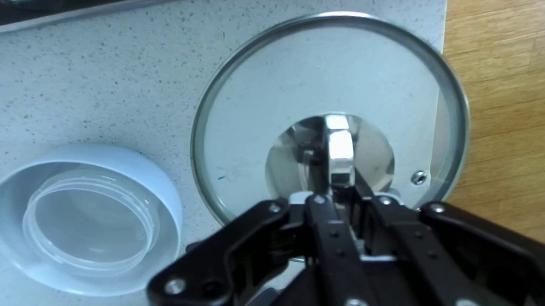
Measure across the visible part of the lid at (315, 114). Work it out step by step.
True size ≈ 17.1 cm
Endpoints: (193, 124), (466, 102)
Size in the image = sqrt((466 - 193)^2 + (124 - 102)^2) = 274 px
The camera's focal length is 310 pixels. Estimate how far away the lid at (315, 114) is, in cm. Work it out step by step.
Distance = focal length * true size / size in the image = 310 * 17.1 / 274 = 19.3 cm
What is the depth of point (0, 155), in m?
0.329
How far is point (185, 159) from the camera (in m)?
0.349
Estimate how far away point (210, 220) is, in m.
0.392
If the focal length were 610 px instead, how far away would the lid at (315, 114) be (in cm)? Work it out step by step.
Distance = focal length * true size / size in the image = 610 * 17.1 / 274 = 38.1 cm
